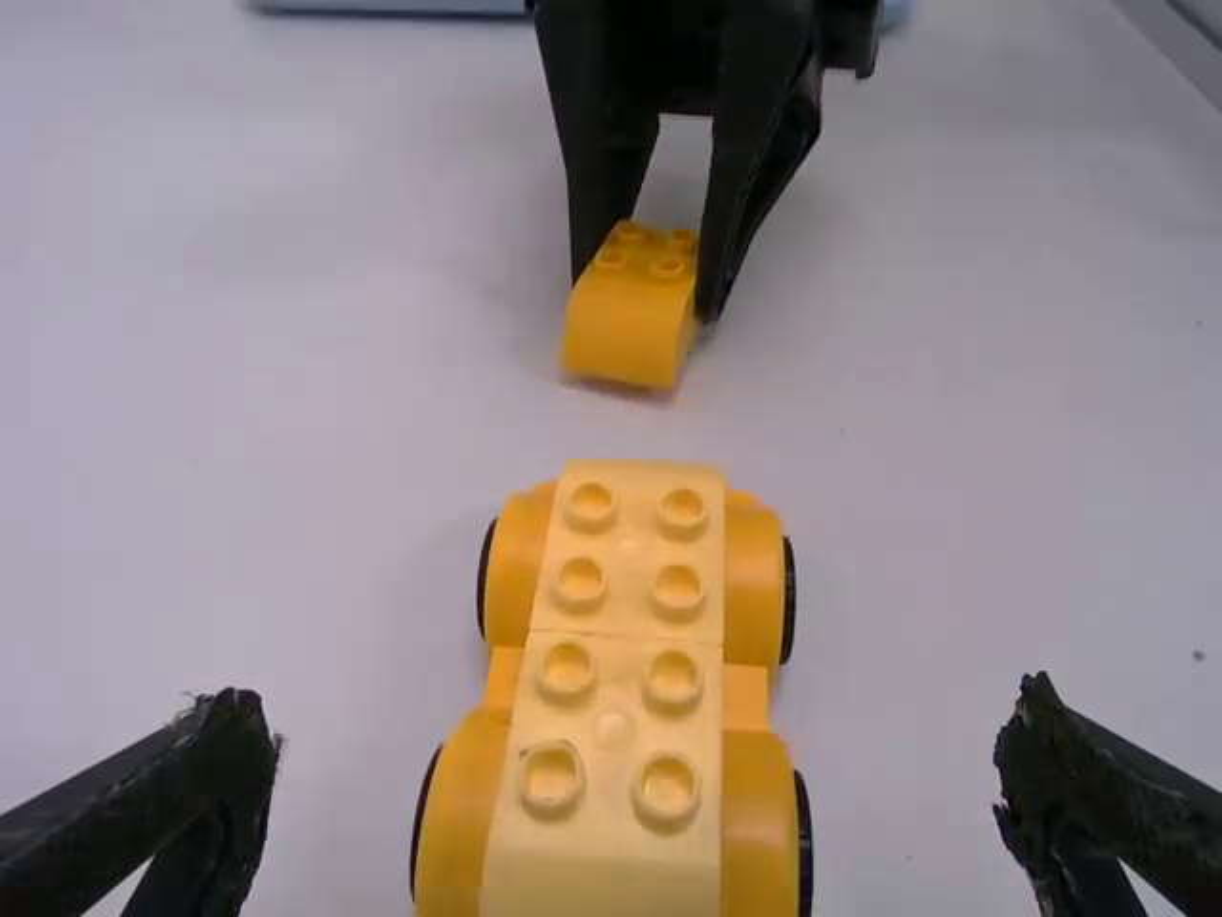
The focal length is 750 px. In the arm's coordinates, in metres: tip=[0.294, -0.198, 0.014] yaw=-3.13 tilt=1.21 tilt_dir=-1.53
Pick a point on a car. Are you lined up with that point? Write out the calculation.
Car: at (623, 660)
Where the gripper would land if lowered vertically: (638, 776)
Offset right in the picture ≈ -0.002 m
Offset up in the picture ≈ 0.018 m
Picture right, in the arm's axes = (cos(yaw), sin(yaw)) = (cos(-3.13), sin(-3.13)) = (-1.000, -0.012)
Picture up, in the arm's axes = (-sin(yaw), cos(yaw)) = (0.012, -1.000)
Move = offset right · picture right + offset up · picture up = -0.002 · (-1.000, -0.012) + 0.018 · (0.012, -1.000) = (0.002, -0.018) m
Target = tip + move = (0.294, -0.198) + (0.002, -0.018) = (0.296, -0.216) m
Length of the move = √(0.002² + (-0.018)²) = 0.018 m
Lined up (within 0.02 m)? 0.018 < 0.02, so yes
